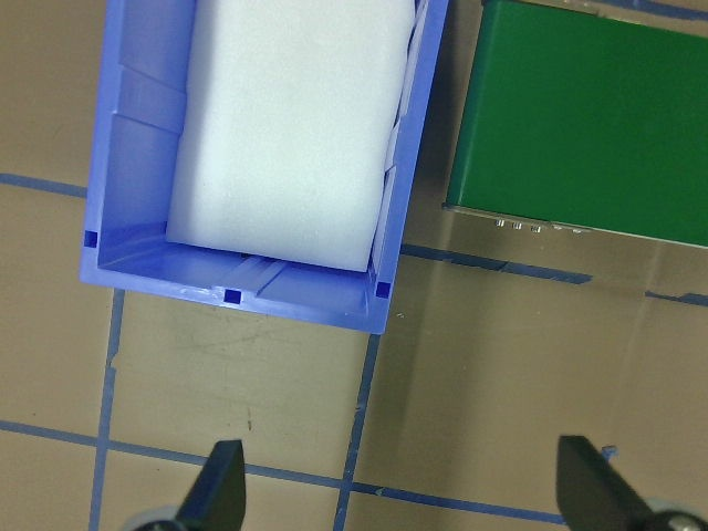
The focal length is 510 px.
* **Euclidean the spot at pixel (259, 351)–the spot at pixel (147, 129) (millimetres):** 223
* **foreground pick, the spot at pixel (259, 351) vs the spot at pixel (142, 185):** spot at pixel (142, 185)
* **the spot at pixel (376, 185) / the spot at pixel (142, 185) distance (millimetres):** 182
* **camera range to the spot at pixel (231, 208) (millimetres):** 433
* **d(the spot at pixel (231, 208), the spot at pixel (112, 231)) (millimetres):** 107
